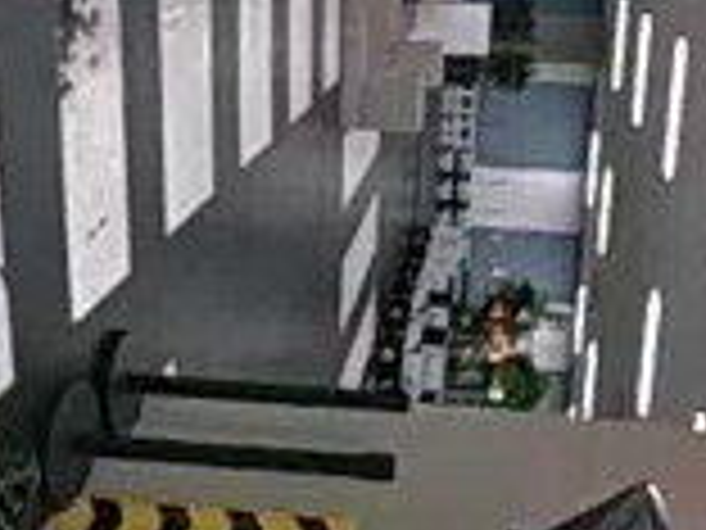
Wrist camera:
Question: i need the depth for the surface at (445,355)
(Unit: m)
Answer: 10.17

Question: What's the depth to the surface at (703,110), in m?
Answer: 7.21

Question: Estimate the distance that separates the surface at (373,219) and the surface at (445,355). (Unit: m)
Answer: 2.10

